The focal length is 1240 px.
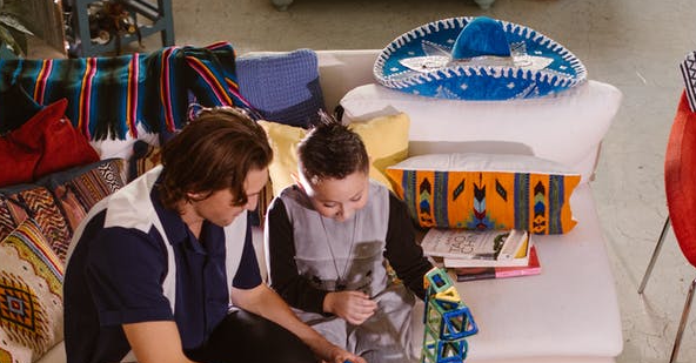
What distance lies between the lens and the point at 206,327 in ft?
8.97

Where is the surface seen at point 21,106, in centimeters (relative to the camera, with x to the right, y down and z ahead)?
(-92, -21, 347)

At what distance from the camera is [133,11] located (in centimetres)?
537

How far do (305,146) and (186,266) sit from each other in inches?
17.6

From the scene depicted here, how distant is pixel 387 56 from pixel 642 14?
7.46ft

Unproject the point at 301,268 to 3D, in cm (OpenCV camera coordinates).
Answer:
(-11, 21, 305)

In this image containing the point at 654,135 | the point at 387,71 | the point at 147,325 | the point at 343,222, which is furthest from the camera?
the point at 654,135

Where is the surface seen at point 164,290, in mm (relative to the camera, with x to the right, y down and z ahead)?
(-377, 224, 2516)

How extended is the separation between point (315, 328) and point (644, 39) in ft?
9.53

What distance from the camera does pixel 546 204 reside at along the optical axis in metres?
3.33

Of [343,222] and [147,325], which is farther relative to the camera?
[343,222]

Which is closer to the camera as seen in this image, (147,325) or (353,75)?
(147,325)

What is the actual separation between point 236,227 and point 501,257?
33.1 inches

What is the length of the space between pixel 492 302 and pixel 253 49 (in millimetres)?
2391

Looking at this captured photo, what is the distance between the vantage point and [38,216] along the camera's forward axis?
10.5ft

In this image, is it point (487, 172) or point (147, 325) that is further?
point (487, 172)

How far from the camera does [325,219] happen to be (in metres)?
3.00

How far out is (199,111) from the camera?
11.3ft

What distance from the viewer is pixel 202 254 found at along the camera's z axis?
2.59 meters

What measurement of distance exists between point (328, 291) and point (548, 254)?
2.20ft

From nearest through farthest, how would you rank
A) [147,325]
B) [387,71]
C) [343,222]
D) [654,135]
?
[147,325]
[343,222]
[387,71]
[654,135]

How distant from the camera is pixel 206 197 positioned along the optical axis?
7.98ft

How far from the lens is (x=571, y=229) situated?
3.44 m
